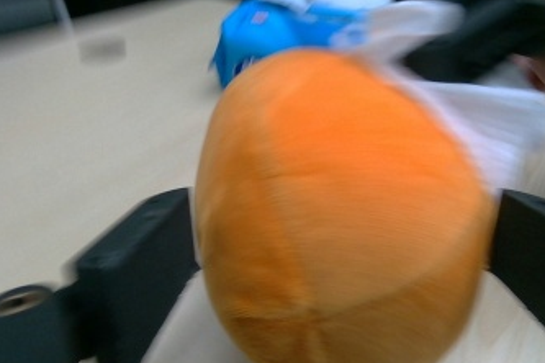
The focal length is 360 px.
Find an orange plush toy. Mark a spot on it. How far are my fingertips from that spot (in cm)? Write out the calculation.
Where the fingertips would meet: pixel (341, 205), depth ≈ 11.4 cm
Orange plush toy: pixel (346, 200), depth ≈ 7.3 cm
Forward = object depth - fingertip depth = 7.3 - 11.4 = -4.1 cm
Right of the fingertips ≈ -0.2 cm
Down from the fingertips ≈ -0.4 cm
Straight-line distance = √(forward² + right² + down²) = √((-4.1)² + (-0.2)² + (-0.4)²) = 4.1 cm
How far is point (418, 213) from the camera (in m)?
0.082
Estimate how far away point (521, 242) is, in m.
0.083
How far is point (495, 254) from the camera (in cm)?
9.3
